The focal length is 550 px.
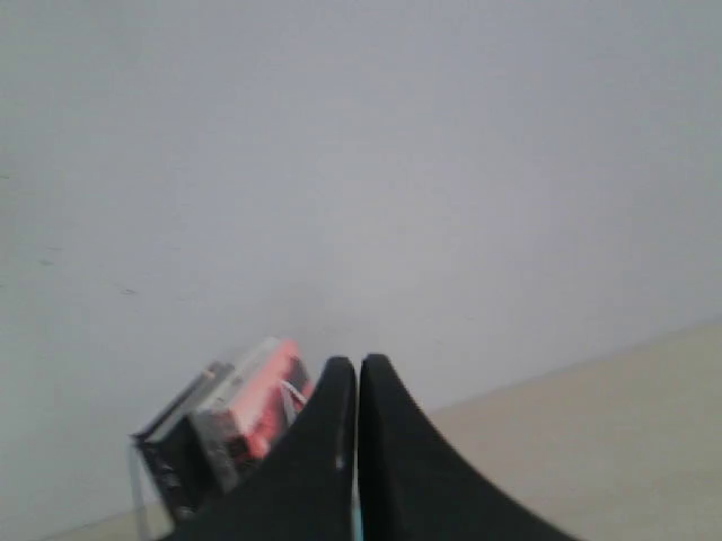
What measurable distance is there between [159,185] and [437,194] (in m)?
0.36

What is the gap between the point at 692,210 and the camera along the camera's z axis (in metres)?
0.60

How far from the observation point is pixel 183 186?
28.10 inches

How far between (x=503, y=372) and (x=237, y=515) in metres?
0.66

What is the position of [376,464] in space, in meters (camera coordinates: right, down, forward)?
(0.003, 0.033, 0.085)

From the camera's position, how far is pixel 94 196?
0.75m

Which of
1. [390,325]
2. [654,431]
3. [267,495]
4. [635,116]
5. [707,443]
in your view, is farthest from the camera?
[390,325]

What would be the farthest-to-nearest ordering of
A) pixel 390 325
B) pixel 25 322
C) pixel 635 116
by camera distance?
pixel 25 322
pixel 390 325
pixel 635 116

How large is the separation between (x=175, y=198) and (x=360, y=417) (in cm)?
66.8

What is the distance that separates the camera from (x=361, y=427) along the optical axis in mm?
102

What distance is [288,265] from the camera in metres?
0.71

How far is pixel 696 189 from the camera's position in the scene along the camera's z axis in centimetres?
59.0

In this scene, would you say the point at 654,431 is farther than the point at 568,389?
No

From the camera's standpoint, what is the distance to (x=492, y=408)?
0.67 metres

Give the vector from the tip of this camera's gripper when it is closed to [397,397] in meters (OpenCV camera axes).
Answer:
(0.007, -0.006, -0.023)

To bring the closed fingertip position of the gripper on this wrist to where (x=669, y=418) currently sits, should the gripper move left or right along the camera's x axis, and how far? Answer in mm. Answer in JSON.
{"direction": "right", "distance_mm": 283}

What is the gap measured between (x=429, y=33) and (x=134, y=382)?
2.005 feet

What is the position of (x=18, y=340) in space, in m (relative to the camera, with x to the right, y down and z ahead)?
(-0.499, 0.138, 0.824)

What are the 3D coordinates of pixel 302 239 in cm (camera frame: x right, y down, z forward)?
(-7.0, -1.0, 69.5)

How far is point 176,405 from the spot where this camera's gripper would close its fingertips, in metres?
0.43

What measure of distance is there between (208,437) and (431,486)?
0.41 metres

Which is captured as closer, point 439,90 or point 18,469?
point 439,90

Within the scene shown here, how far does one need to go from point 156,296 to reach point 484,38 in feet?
1.73

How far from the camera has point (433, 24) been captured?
0.60m

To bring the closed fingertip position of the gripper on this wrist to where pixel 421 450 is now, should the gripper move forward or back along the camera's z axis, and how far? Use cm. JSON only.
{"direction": "back", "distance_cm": 4.0}

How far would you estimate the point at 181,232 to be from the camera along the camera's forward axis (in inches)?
28.71

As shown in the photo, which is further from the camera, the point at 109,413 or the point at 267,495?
the point at 109,413
